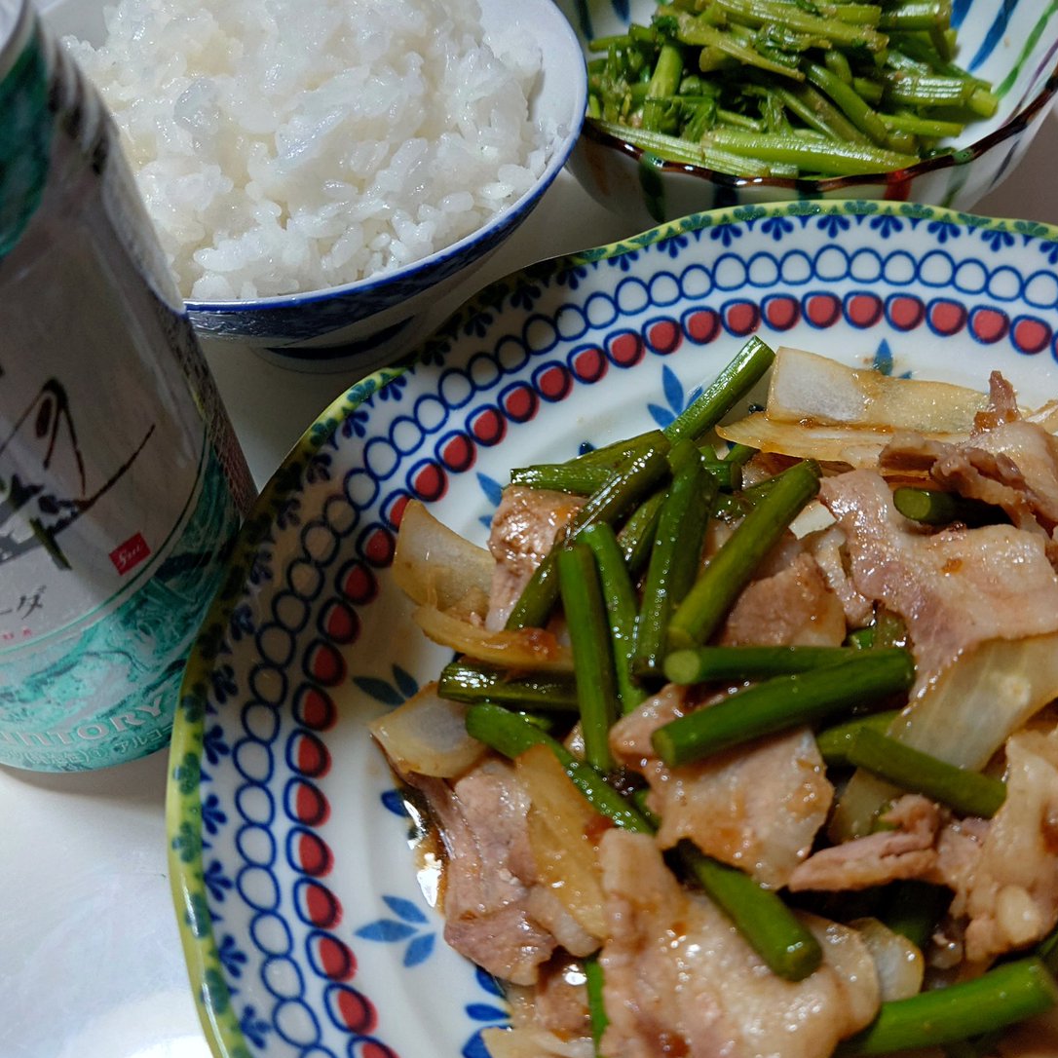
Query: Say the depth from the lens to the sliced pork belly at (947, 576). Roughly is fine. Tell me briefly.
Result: Maybe 27 cm.
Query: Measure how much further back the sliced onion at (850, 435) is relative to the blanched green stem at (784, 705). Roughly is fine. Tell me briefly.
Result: By about 7 cm.
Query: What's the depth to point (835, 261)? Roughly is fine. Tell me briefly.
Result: Looks like 35 cm.
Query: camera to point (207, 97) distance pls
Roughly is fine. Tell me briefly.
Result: That's 34 cm.
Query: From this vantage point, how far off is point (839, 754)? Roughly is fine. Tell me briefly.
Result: Estimated at 26 cm.
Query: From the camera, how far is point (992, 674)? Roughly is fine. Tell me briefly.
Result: That's 26 cm.
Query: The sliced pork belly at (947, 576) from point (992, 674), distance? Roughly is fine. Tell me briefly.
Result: Somewhere around 2 cm.
